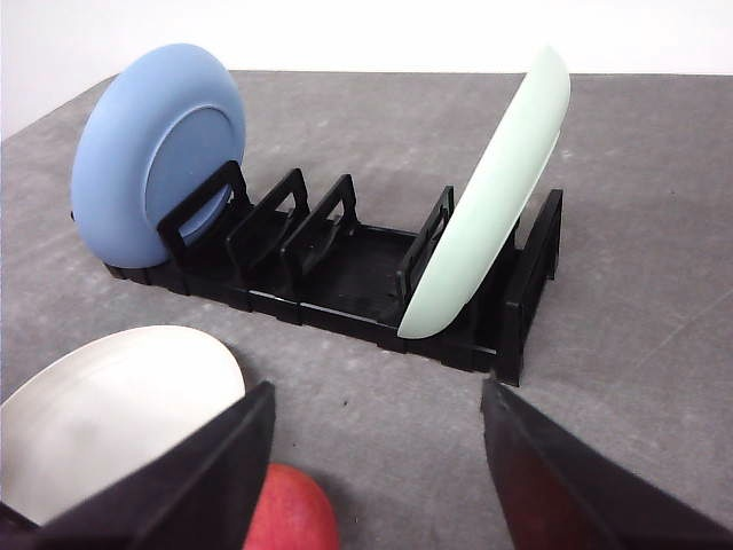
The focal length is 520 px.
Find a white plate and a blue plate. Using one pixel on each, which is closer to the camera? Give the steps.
White plate: pixel (515, 157), depth ≈ 24.3 cm
Blue plate: pixel (166, 123), depth ≈ 39.7 cm
Comparison: 24.3 < 39.7
Closer: white plate
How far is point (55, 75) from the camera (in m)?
1.073
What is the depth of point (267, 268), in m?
0.455
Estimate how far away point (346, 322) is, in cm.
39.8
